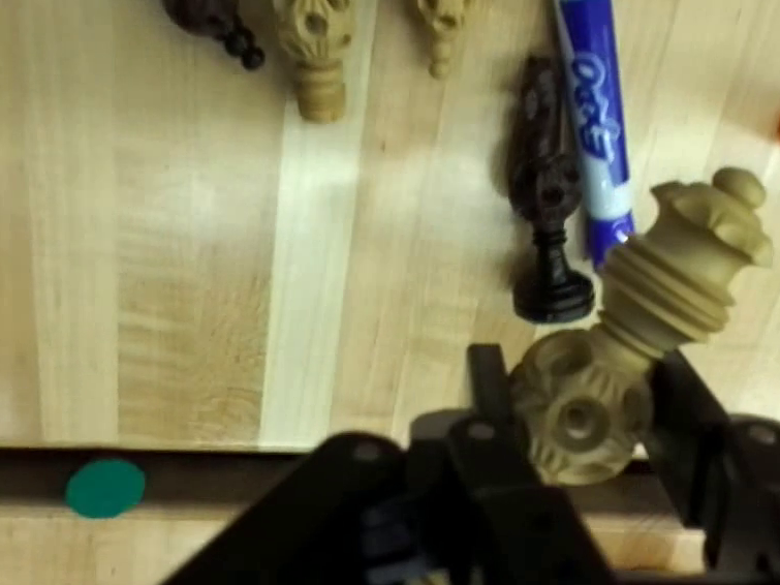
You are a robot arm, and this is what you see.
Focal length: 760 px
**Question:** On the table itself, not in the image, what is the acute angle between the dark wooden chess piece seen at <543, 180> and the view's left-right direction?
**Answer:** 85°.

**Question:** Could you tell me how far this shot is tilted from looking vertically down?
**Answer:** 25°.

